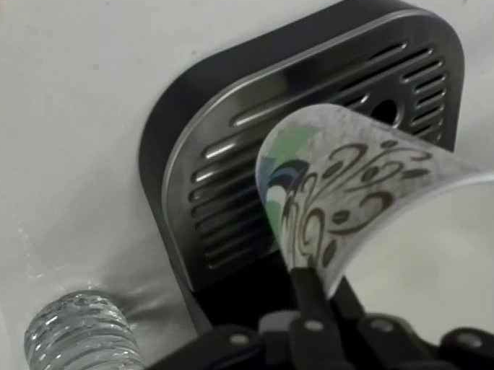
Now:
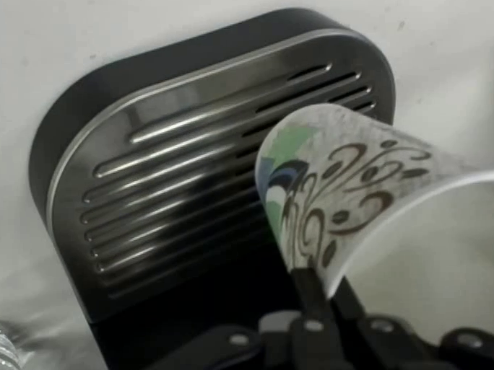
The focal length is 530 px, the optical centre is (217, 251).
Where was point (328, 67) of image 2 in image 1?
[404, 45]
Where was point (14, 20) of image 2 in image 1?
[130, 26]
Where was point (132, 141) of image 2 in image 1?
[235, 124]
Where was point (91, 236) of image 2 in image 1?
[197, 212]
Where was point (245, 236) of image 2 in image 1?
hidden
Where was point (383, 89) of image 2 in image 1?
[454, 61]
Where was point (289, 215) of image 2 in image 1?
moved
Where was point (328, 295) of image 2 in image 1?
on the gripper
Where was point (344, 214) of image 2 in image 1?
moved
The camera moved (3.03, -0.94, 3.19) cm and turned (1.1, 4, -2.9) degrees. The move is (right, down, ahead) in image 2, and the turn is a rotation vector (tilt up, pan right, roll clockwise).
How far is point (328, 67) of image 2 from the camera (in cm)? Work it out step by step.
Same point in image 1: (404, 45)
Lens distortion: small
Corrected for the turn = (404, 45) rotated by (-1.1, -4, 2.9) degrees = (372, 70)
Shift in x = 372 − 328 = 44 px
Pixels from centre = 372 − 217 = 155 px
Depth = (focal length × move right − pixels from centre × move ahead) ÷ shift = (530 × 3.03 − 155 × 3.19) ÷ 44 = (1605.9 − 494.45) ÷ 44 = 1111.45 ÷ 44 = 25.3 cm
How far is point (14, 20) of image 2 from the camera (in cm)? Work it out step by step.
Same point in image 1: (130, 26)
Lens distortion: small
Corrected for the turn = (130, 26) rotated by (-1.1, -4, 2.9) degrees = (104, 30)
Shift in x = 104 − 14 = 90 px
Pixels from centre = 104 − 217 = -113 px
Depth = (focal length × move right − pixels from centre × move ahead) ÷ shift = (530 × 3.03 − (-113) × 3.19) ÷ 90 = (1605.9 − (-360.47)) ÷ 90 = 1966.37 ÷ 90 = 21.8 cm
